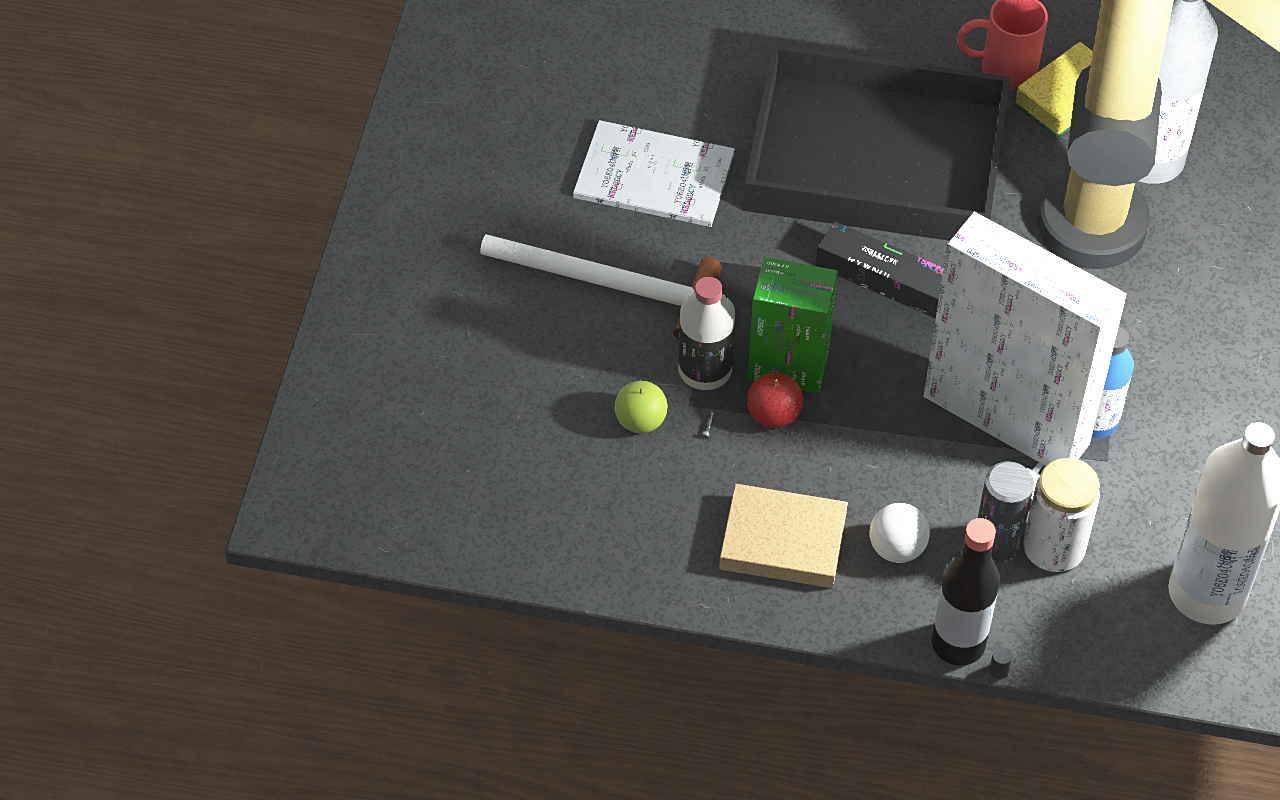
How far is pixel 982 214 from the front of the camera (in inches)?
134.70

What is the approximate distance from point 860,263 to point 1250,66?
0.62 m

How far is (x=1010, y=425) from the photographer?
3265 mm

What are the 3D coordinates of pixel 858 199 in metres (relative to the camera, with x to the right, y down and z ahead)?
(0.262, -0.241, 3.433)

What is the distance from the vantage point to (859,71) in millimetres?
3575

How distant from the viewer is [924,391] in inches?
130.85

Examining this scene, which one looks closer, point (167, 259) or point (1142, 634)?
point (1142, 634)

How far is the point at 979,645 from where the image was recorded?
3.11 m

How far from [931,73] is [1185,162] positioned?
0.33 m

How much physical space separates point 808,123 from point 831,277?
393 mm

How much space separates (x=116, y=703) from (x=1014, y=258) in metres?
1.48

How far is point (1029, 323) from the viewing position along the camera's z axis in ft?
10.18

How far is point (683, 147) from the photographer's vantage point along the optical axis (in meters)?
3.53

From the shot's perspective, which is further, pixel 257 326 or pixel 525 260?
pixel 257 326

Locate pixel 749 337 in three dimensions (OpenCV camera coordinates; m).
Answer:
(0.129, -0.074, 3.380)

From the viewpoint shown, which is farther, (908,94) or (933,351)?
(908,94)

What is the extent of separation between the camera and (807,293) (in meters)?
3.22
